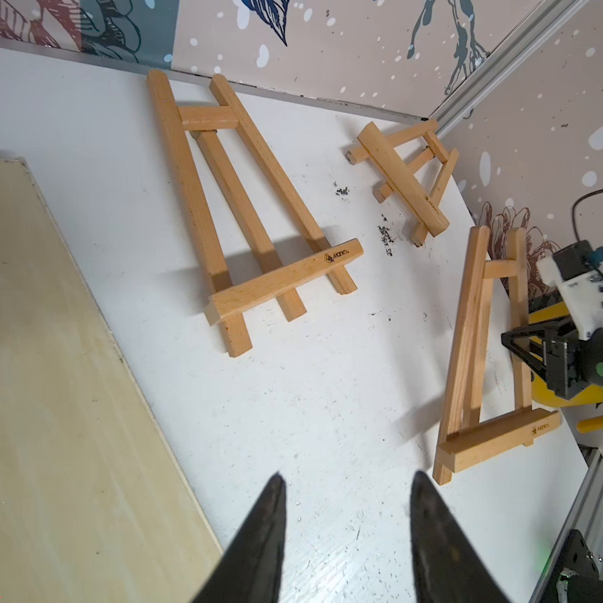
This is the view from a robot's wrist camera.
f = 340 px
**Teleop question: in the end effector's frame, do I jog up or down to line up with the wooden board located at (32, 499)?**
Down.

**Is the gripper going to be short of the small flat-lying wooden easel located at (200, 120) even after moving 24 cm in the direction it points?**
Yes.

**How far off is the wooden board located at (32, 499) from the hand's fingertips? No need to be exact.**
Around 9 in.

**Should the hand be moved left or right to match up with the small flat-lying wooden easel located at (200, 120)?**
Left.

